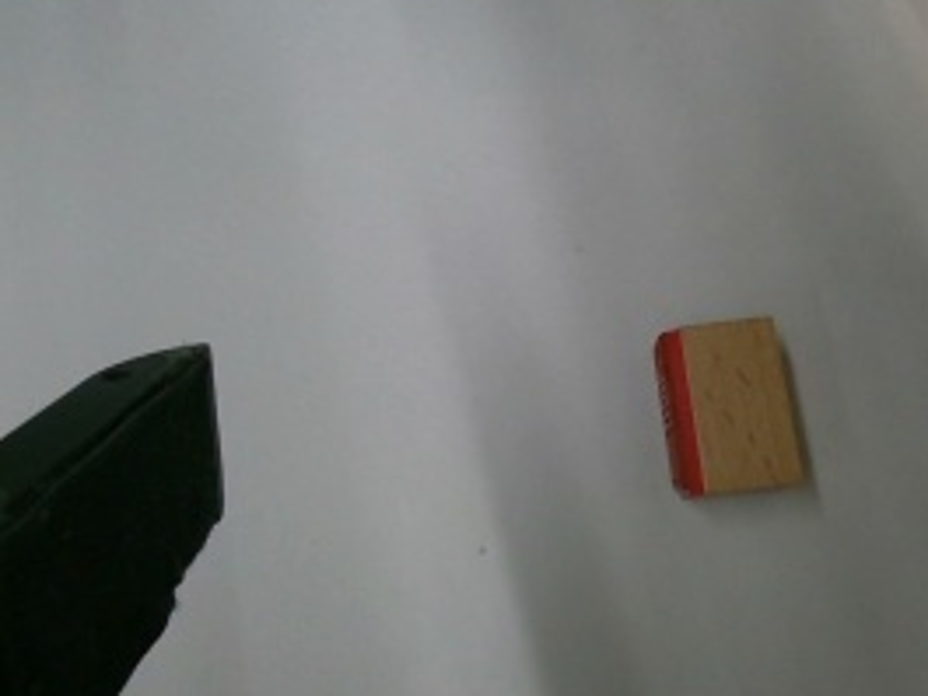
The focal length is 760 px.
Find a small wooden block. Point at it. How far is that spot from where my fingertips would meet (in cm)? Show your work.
Where the fingertips would meet: pixel (573, 355), depth ≈ 11.2 cm
Small wooden block: pixel (719, 358), depth ≈ 16.1 cm
Forward = object depth − fingertip depth = 16.1 − 11.2 = 4.9 cm
Right of the fingertips ≈ 3.5 cm
Down from the fingertips ≈ 0.4 cm
Total distance = √(forward² + right² + down²) = √(4.9² + 3.5² + 0.4²) = 6.0 cm
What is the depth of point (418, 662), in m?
0.162
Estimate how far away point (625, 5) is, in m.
0.205
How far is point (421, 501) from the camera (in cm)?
17.2
